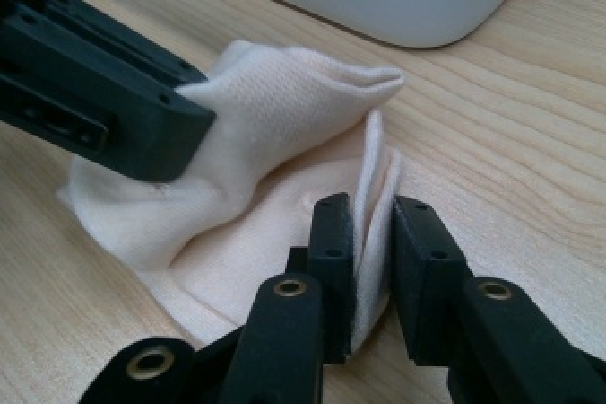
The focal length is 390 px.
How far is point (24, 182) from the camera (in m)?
0.14
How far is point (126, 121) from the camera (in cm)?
8.1
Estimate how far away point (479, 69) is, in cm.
14.9
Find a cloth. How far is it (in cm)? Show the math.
Location: (203, 230)
Endpoints: (70, 177), (389, 208)
Span in pixels = √((389 − 70)² + (208 − 177)²) = 321 px
Actual span ≈ 7.7 cm
Distance = focal length × actual span ÷ span in pixels = 390 × 7.7 ÷ 321 = 9.4 cm
